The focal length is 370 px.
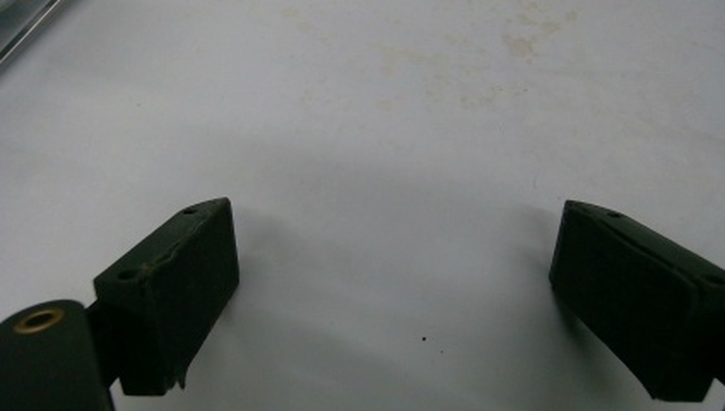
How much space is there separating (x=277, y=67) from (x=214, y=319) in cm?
12.5

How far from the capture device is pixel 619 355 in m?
0.080

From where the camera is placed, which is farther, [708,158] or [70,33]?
[70,33]

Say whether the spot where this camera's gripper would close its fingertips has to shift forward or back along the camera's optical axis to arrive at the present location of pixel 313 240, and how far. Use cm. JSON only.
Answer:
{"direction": "forward", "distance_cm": 2.9}

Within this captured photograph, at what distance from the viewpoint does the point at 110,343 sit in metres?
0.066

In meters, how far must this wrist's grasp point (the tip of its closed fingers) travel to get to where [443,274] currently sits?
0.035

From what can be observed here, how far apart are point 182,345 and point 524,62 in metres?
0.172

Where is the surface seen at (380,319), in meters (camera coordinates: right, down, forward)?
(0.006, 0.040, 0.129)

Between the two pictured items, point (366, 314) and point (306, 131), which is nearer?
point (366, 314)

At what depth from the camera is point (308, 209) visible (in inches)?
5.75

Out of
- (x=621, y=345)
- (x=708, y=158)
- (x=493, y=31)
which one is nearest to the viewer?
(x=621, y=345)

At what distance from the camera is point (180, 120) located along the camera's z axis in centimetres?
16.5

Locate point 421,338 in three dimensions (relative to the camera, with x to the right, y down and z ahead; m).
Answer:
(0.020, 0.045, 0.127)

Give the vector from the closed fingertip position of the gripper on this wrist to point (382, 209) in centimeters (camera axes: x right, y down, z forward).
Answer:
(-0.1, -0.5, 3.2)

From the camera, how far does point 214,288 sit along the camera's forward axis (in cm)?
9.0

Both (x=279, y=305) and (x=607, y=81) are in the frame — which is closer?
(x=279, y=305)

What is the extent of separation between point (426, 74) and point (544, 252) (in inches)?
3.59

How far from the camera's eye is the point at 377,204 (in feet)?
0.478

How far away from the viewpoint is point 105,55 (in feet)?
0.599

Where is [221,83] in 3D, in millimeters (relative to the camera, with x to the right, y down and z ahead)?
(-65, -57, 172)

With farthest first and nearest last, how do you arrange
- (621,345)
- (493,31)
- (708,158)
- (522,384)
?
1. (493,31)
2. (708,158)
3. (522,384)
4. (621,345)

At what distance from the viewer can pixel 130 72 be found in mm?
177

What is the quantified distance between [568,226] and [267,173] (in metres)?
0.110

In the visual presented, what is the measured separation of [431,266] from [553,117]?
3.31 inches

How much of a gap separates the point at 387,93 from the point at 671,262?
12.2 centimetres

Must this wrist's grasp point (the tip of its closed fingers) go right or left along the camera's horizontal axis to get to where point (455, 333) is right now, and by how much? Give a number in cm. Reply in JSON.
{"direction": "right", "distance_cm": 2.3}

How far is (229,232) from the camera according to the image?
101 mm
